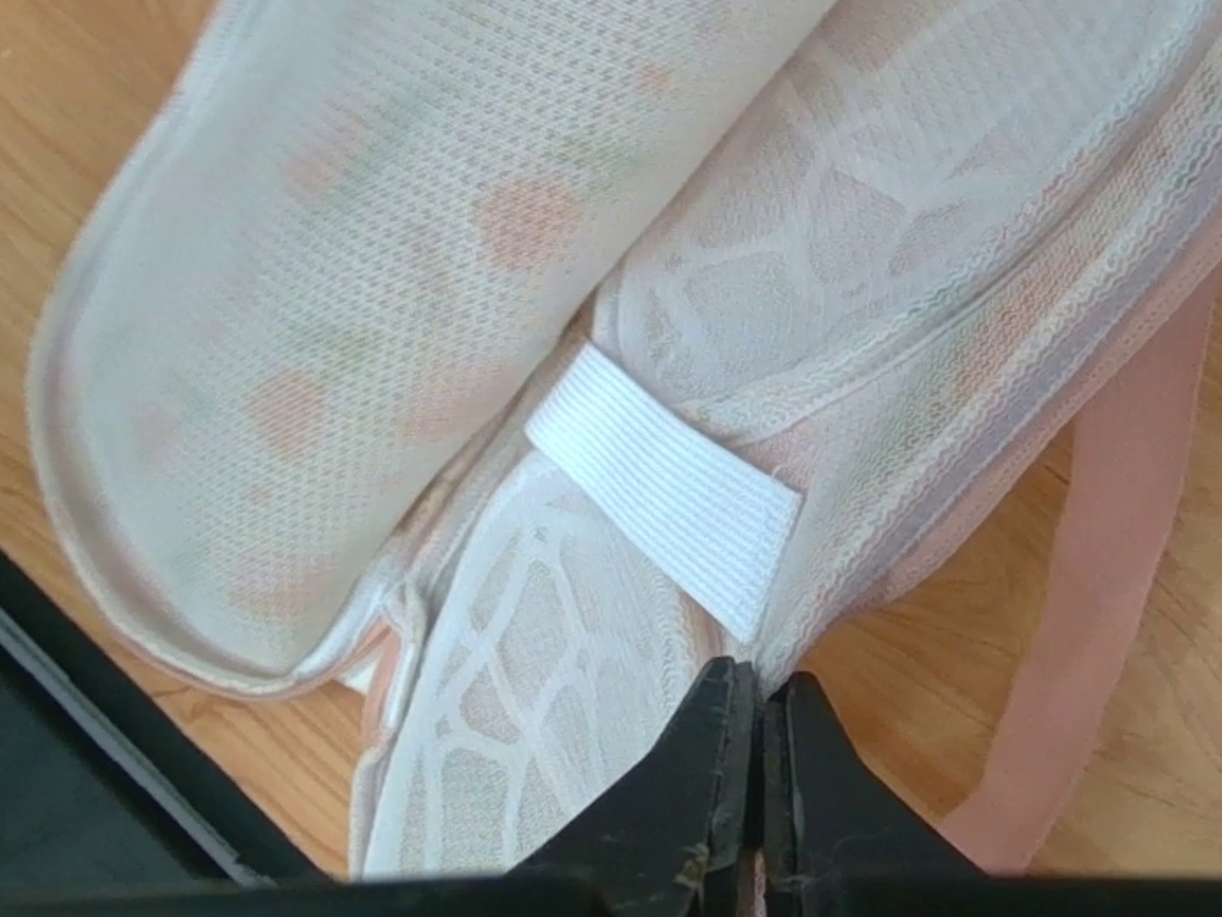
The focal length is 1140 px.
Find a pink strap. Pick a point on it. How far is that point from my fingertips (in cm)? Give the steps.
Where the fingertips would meet: pixel (763, 691), depth ≈ 14.9 cm
Pink strap: pixel (1098, 619), depth ≈ 24.9 cm
Ahead = object depth - fingertip depth = 24.9 - 14.9 = 10.0 cm
Right of the fingertips ≈ 7.3 cm
Down from the fingertips ≈ -0.4 cm
Straight-line distance = √(ahead² + right² + down²) = √(10.0² + 7.3² + (-0.4)²) = 12.4 cm
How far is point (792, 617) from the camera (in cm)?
14.0
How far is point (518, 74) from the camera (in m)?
0.209
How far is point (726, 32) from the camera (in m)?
0.204
